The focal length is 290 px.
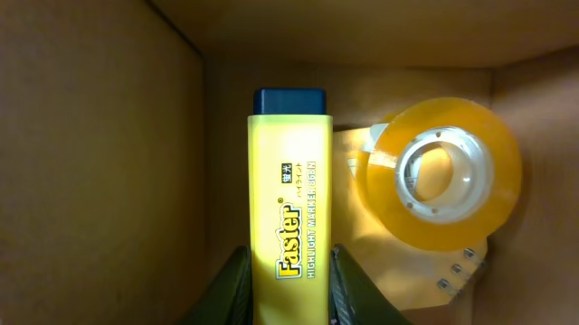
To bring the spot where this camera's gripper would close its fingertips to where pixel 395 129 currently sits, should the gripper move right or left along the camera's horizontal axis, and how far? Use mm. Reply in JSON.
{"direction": "right", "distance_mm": 39}

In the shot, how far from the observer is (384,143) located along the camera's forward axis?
0.105m

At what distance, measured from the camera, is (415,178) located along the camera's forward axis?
0.109 metres

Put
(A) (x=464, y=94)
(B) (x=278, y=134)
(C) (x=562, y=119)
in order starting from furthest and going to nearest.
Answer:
(A) (x=464, y=94), (C) (x=562, y=119), (B) (x=278, y=134)

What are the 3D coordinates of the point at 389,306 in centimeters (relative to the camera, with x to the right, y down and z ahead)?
(2.2, 3.1, 6.1)

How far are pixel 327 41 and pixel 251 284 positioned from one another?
8.2cm

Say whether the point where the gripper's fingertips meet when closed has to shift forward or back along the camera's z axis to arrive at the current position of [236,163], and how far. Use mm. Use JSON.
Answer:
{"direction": "forward", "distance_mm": 33}

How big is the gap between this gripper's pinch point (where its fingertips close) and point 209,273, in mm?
54

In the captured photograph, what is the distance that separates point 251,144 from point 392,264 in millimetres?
85

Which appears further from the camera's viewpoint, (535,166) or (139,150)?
(535,166)

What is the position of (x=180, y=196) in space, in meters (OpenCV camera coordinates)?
(-0.038, 0.013, 0.105)

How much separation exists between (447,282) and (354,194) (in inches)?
2.27

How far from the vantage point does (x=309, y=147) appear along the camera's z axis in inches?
3.06

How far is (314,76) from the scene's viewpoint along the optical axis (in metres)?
0.125

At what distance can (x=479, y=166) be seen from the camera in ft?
0.341

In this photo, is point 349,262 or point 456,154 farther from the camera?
point 456,154

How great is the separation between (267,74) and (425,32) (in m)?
0.062

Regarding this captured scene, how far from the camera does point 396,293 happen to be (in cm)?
12.6

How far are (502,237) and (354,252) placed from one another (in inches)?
2.52

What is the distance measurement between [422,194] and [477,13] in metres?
0.062

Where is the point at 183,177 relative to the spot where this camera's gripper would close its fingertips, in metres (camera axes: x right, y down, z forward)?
(-0.038, -0.029, 0.012)

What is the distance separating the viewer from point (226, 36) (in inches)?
3.85

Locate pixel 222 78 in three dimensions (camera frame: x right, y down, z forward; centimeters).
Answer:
(-2.7, -3.5, 12.4)

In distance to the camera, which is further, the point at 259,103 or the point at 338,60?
the point at 338,60

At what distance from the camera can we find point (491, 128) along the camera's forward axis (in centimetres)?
10.1

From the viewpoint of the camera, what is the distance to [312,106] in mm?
79

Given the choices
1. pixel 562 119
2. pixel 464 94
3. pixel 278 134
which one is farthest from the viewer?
pixel 464 94
